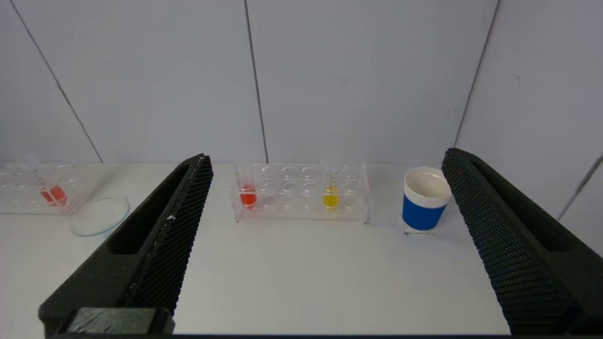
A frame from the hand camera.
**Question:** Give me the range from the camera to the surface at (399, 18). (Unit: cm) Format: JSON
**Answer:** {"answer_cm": 49.1}

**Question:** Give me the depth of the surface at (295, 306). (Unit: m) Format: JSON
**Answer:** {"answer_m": 0.428}

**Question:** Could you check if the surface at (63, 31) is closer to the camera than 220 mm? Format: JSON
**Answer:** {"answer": false}

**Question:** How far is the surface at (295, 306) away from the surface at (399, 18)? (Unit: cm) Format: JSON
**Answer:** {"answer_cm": 47.1}

